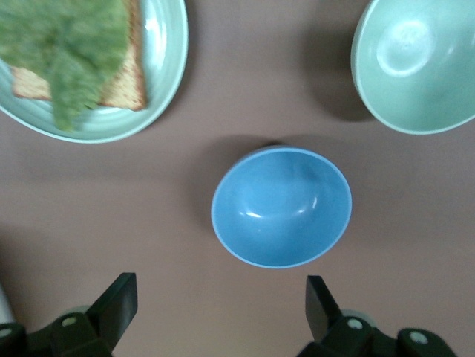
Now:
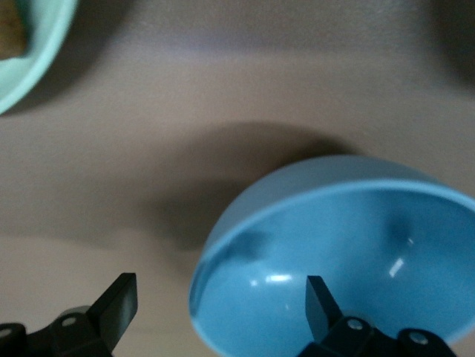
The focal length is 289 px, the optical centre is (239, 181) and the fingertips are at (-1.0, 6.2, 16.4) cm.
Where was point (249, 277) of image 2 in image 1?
[239, 209]
